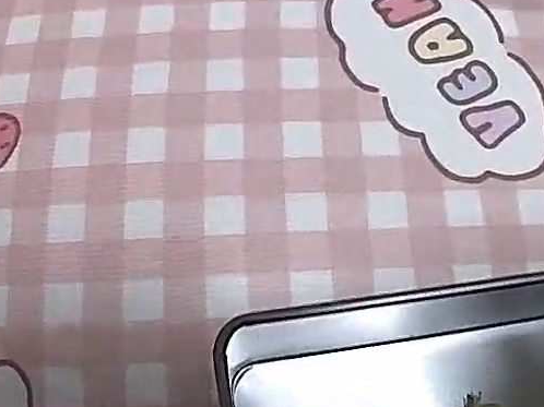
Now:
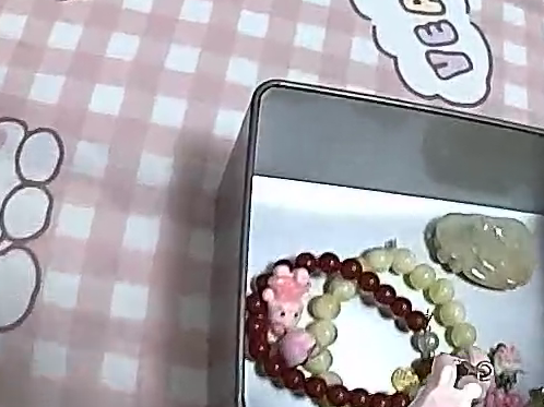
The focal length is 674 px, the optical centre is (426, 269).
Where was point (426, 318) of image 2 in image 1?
out of view
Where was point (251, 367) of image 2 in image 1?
out of view
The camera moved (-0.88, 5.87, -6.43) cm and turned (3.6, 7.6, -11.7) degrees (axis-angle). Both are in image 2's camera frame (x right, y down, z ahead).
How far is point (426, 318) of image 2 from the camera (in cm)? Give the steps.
Same point in image 1: out of view, so can't triangulate
Estimated depth: about 23.8 cm
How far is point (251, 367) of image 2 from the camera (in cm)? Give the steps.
Same point in image 1: out of view, so can't triangulate
Estimated depth: about 21.4 cm
